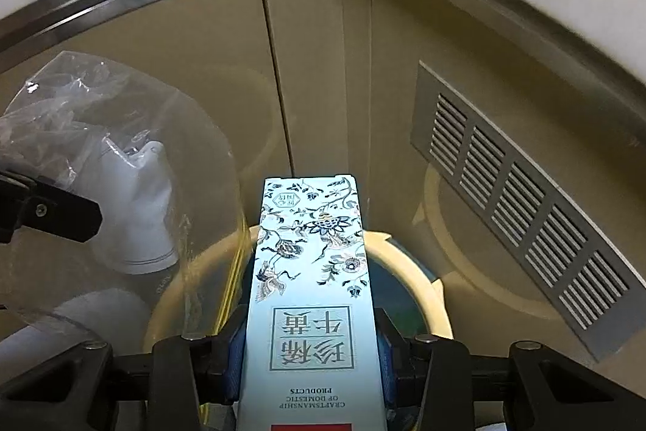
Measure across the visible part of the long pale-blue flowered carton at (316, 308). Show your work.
Actual span ≈ 3.6 cm
Edge pixels: (248, 309), (373, 308)
Span in the image = sqrt((373 - 248)^2 + (309 - 308)^2) = 125 px
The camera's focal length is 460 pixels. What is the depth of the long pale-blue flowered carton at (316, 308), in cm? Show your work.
Depth = focal length * actual span / span in the image = 460 * 3.6 / 125 = 13.2 cm
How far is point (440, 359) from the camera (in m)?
0.085
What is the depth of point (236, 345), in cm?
11.1
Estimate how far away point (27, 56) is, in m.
0.261
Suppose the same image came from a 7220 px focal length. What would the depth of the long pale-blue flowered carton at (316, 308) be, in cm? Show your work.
Depth = focal length * actual span / span in the image = 7220 * 3.6 / 125 = 207.9 cm
